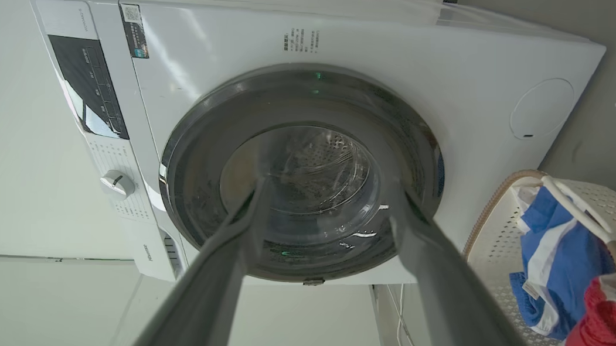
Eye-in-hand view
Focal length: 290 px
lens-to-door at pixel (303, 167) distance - 56.2 centimeters
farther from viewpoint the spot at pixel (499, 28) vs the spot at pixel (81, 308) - the spot at pixel (81, 308)
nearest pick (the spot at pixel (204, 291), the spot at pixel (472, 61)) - the spot at pixel (204, 291)
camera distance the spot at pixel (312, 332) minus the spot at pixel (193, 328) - 125.8 centimeters
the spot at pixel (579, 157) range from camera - 47.4 centimeters
